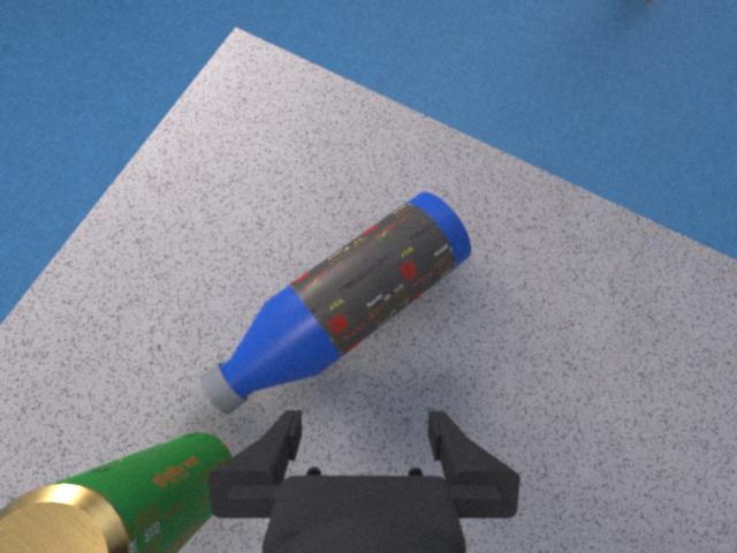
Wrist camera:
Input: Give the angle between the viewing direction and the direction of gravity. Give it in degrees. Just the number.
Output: 15
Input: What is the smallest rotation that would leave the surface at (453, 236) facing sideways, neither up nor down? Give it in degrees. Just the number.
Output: 62
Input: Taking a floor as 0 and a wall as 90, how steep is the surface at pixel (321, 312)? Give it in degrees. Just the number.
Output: 6
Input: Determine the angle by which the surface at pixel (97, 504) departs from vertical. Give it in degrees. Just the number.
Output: 44
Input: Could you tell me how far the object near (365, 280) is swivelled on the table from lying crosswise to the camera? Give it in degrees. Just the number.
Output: 38
